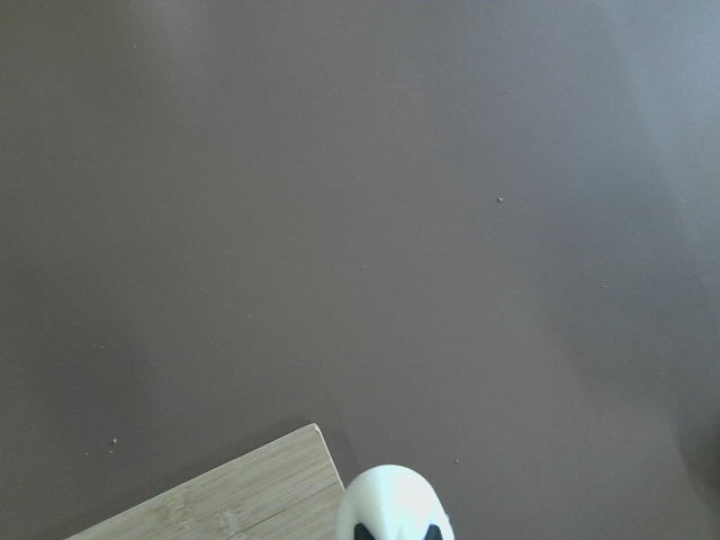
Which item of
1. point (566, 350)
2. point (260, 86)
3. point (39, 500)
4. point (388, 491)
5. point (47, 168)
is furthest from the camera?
point (566, 350)

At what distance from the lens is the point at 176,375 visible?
0.30 meters

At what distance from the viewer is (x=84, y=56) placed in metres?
0.31

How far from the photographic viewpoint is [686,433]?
0.37 m

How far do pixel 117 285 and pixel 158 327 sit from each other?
33mm

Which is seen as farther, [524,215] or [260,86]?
[524,215]

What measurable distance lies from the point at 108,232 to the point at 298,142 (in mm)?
126

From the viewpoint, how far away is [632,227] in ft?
1.25

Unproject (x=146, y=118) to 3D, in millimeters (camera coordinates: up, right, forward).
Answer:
(93, -128, 314)

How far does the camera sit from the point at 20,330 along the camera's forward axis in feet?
0.94

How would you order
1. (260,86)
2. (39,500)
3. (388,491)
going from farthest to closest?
(260,86) → (39,500) → (388,491)

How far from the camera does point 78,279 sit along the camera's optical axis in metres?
0.30

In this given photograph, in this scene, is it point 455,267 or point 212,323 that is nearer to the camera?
point 212,323

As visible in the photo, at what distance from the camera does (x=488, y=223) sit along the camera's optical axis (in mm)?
356

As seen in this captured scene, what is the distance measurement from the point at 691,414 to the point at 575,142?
212 mm

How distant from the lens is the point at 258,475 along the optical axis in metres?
0.29

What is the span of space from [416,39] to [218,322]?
232 mm

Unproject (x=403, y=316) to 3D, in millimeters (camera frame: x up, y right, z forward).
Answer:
(-28, 27, 335)

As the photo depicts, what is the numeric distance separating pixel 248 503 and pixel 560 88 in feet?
1.14

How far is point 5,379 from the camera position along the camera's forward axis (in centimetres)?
28.1

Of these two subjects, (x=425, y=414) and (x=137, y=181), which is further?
(x=425, y=414)

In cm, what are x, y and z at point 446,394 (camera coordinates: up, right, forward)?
(-7.7, 5.5, 33.4)

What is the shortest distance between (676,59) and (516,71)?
14.3cm
